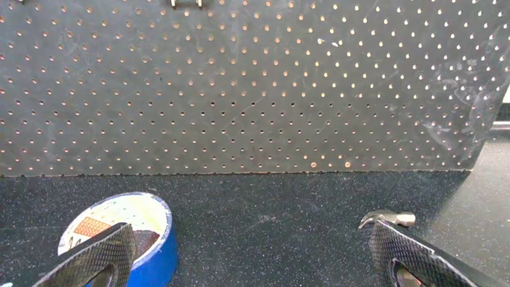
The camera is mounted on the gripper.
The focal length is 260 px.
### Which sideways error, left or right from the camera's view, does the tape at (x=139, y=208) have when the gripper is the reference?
left

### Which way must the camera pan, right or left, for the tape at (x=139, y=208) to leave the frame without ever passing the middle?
right

